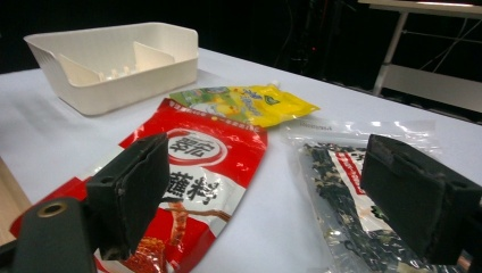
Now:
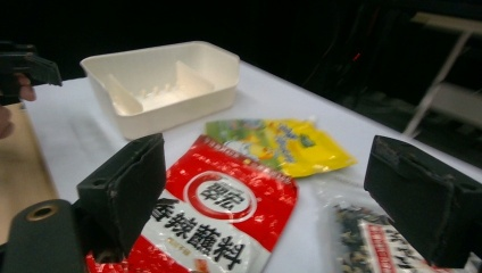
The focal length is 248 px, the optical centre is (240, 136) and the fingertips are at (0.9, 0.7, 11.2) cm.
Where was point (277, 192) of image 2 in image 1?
[247, 140]
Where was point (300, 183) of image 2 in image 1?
[269, 131]
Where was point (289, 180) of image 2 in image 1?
[257, 129]
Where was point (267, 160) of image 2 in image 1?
[234, 116]
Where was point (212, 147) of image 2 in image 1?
[177, 109]
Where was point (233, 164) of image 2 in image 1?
[200, 121]
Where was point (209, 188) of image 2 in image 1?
[178, 142]
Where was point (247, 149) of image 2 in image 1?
[213, 109]
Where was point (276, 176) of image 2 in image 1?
[245, 128]
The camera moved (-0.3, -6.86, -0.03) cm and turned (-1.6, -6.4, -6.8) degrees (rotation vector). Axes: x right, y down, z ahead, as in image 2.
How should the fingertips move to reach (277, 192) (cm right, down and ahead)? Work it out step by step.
Same point in image 1: (247, 140)
Lens distortion: small
Corrected for the turn = (247, 140) rotated by (1.6, 6.4, 6.8) degrees = (275, 136)
Parallax in y = 136 - 192 = -56 px
Pixels from centre = 136 - 136 = 0 px
Depth = (focal length * move down - pixels from centre * move ahead) / parallax = (248 * (-6.86) - 0 * (-0.03)) / (-56) = (-1701.28 - 0) / (-56) = -1701.28 / (-56) = 30.4 cm
Right of the camera = (x - centre x) * depth / focal length = (277 - 240) * 30.4 / 248 = 4.5 cm
Down from the camera = (y - centre y) * depth / focal length = (192 - 136) * 30.4 / 248 = 6.9 cm
From the fingertips = (right, down, depth) - fingertips = (4.5, 6.9, 30.4) - (0.9, 0.7, 11.2) = (3.6, 6.2, 19.2) cm
Between the fingers? no
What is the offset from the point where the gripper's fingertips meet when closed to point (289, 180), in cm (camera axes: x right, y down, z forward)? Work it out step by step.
Same point in image 1: (257, 129)
Lens distortion: small
Corrected for the turn = (257, 129) rotated by (1.6, 6.4, 6.8) degrees = (286, 126)
Parallax in y = 126 - 180 = -54 px
Pixels from centre = 126 - 136 = -10 px
Depth = (focal length * move down - pixels from centre * move ahead) / parallax = (248 * (-6.86) - (-10) * (-0.03)) / (-54) = (-1701.28 - 0.3) / (-54) = -1701.58 / (-54) = 31.5 cm
Right of the camera = (x - centre x) * depth / focal length = (289 - 240) * 31.5 / 248 = 6.2 cm
Down from the camera = (y - centre y) * depth / focal length = (180 - 136) * 31.5 / 248 = 5.6 cm
From the fingertips = (right, down, depth) - fingertips = (6.2, 5.6, 31.5) - (0.9, 0.7, 11.2) = (5.3, 4.9, 20.3) cm
Between the fingers? no
